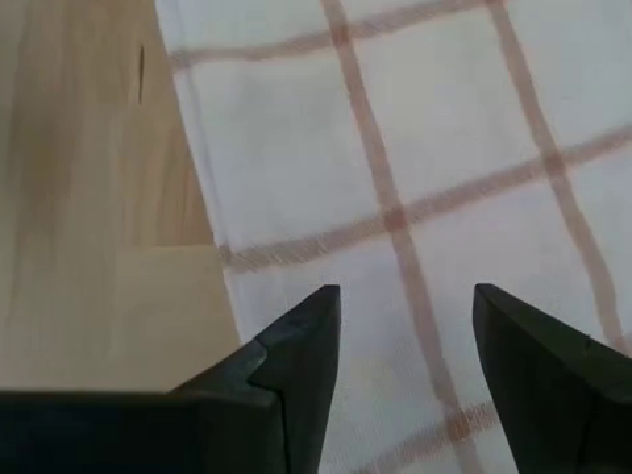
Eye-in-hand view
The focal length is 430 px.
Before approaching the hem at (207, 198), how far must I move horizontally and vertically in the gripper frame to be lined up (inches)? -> The sideways and vertical offset from the gripper's axis to the hem at (207, 198) is 2.3 in left and 0.9 in up.
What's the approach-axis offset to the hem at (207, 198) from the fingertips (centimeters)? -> The fingertips would draw level with the hem at (207, 198) after a forward move of 2.9 cm.
